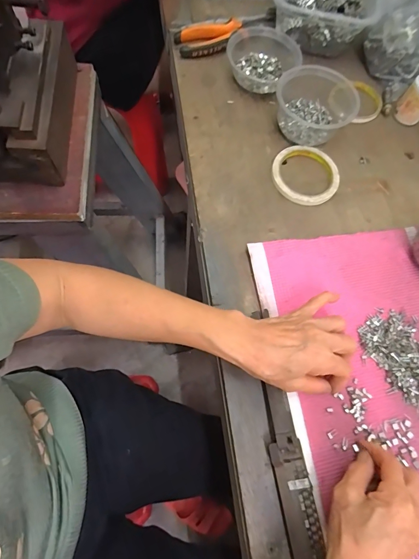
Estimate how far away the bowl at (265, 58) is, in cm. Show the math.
Opposite edges: (227, 58), (302, 58)
True size ≈ 12.0 cm
Apparent size = 302 − 227 = 75 px
Focal length ≈ 330 px
Distance from the camera = focal length × true size / apparent size = 330 × 12.0 / 75 = 52.8 cm
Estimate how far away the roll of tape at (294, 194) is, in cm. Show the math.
Opposite edges: (271, 174), (339, 174)
True size ≈ 9.9 cm
Apparent size = 339 − 271 = 68 px
Distance from the camera = focal length × true size / apparent size = 330 × 9.9 / 68 = 48.0 cm
